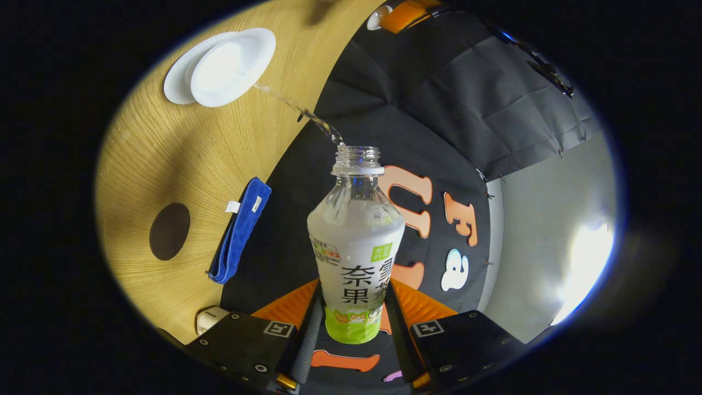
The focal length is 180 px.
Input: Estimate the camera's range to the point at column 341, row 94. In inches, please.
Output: 27.8 in
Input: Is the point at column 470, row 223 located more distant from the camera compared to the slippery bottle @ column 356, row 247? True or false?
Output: True
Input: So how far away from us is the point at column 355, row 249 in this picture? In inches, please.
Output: 3.2 in
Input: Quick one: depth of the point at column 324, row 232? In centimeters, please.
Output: 8.6 cm
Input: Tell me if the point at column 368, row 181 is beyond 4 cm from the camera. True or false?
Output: True
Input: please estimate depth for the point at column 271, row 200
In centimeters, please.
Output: 52.9 cm
